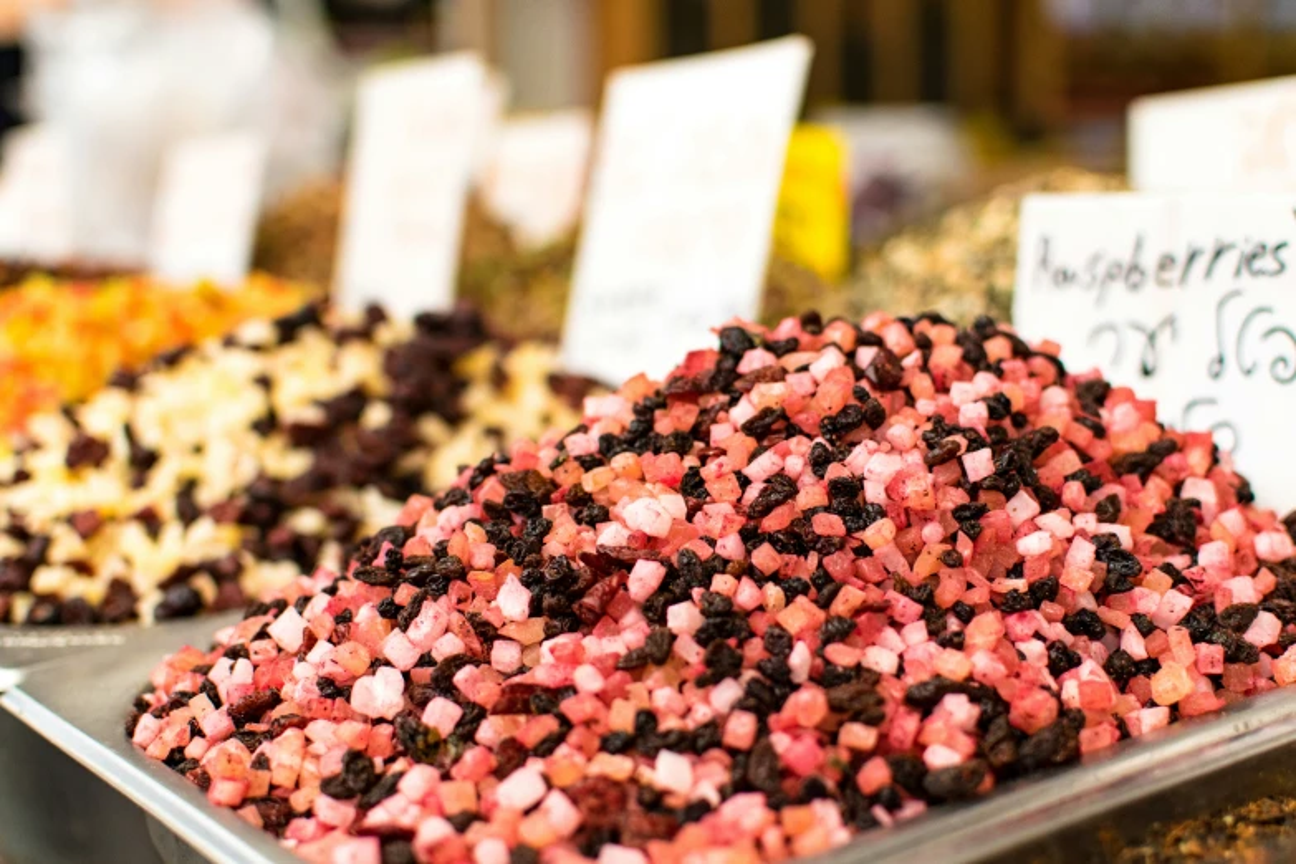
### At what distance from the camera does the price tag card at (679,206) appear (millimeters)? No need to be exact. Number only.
881

